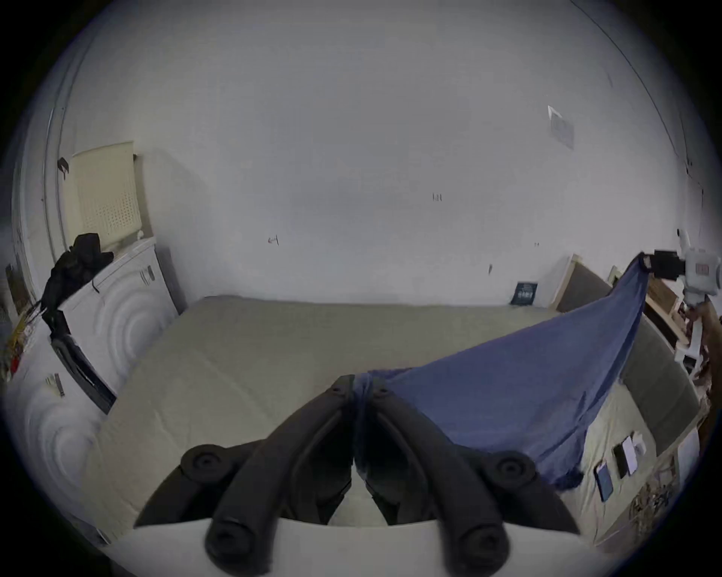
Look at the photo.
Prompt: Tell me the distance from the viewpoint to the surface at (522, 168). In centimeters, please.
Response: It's about 65.2cm away.

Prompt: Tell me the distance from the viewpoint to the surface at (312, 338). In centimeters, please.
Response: It's about 70.9cm away.

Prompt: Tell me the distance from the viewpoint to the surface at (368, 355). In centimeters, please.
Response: It's about 65.6cm away.

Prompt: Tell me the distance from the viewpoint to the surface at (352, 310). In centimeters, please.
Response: It's about 87.0cm away.

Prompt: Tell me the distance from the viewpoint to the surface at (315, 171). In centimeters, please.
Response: It's about 67.6cm away.

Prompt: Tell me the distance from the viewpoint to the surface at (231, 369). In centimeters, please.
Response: It's about 54.3cm away.

